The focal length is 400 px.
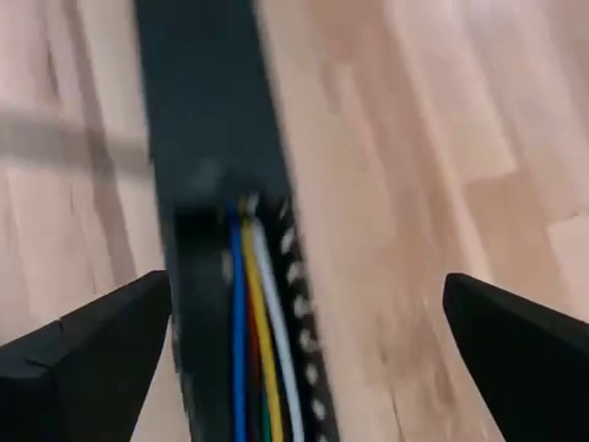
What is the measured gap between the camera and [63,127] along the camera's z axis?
7.33 inches

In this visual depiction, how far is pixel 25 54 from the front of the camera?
189mm

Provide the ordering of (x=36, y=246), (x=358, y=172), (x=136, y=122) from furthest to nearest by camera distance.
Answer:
(x=358, y=172), (x=136, y=122), (x=36, y=246)

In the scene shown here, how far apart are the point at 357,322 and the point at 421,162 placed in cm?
10.0

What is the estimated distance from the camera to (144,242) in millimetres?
184

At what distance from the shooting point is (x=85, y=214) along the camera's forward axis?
180 millimetres

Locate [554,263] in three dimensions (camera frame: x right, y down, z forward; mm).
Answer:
(154, 25, 241)

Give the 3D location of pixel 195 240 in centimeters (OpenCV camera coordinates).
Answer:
(-4.7, 0.9, 18.8)

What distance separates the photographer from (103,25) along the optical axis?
20.3 centimetres

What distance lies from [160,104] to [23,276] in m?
0.101

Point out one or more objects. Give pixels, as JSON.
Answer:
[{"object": "cables", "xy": [254, 356]}]

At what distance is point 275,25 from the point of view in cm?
23.0

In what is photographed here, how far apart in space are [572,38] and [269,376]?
0.311 meters

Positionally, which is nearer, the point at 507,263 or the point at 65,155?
the point at 65,155

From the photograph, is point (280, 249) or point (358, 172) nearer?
point (280, 249)

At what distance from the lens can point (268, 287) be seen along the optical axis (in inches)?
7.46

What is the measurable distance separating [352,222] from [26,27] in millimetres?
193

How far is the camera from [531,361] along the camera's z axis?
7.8 cm
